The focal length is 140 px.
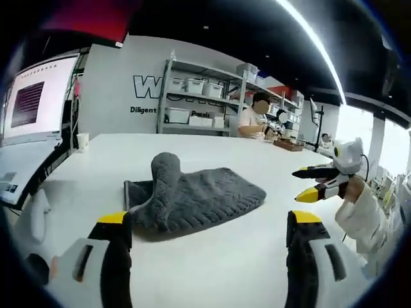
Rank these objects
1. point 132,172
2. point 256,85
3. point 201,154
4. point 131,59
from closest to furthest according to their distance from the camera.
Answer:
point 132,172 → point 201,154 → point 131,59 → point 256,85

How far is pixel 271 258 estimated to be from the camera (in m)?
0.169

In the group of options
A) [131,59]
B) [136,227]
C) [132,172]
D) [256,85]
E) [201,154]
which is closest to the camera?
[136,227]

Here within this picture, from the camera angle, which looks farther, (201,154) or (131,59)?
(131,59)

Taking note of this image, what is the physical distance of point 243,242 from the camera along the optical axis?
0.690ft

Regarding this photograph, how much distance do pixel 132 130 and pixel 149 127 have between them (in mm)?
362

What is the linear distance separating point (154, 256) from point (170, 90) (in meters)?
2.337

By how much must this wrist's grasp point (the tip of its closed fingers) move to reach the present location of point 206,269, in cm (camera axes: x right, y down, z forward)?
(0.0, 12.0, 2.6)

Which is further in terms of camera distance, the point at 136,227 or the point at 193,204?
the point at 193,204

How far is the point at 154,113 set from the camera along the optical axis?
2367 mm

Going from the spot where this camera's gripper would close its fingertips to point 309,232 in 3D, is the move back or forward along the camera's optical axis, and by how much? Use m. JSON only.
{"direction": "back", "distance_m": 0.063}

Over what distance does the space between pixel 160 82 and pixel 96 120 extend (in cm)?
145.9

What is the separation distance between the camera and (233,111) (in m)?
2.946

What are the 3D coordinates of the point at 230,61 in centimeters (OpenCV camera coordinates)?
(53.9, -230.1, 274.6)

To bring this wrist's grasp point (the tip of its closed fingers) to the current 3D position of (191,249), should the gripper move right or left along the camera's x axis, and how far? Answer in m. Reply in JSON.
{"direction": "left", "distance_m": 0.026}

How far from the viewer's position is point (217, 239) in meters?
0.213

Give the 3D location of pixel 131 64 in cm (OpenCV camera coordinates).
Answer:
(-146.5, -171.9, 185.5)

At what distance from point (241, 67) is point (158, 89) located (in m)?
1.855

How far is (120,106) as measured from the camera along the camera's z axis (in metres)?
2.029

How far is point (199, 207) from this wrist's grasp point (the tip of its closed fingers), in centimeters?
15.5

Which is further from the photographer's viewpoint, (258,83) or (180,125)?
(258,83)

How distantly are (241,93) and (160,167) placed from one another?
255.0 cm

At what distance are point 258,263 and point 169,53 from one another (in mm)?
3084

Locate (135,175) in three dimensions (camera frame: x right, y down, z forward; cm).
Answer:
(-22.8, 6.3, 38.3)

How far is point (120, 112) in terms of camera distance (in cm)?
206.2

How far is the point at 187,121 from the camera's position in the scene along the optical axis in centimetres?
237.4

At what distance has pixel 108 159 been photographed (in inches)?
17.68
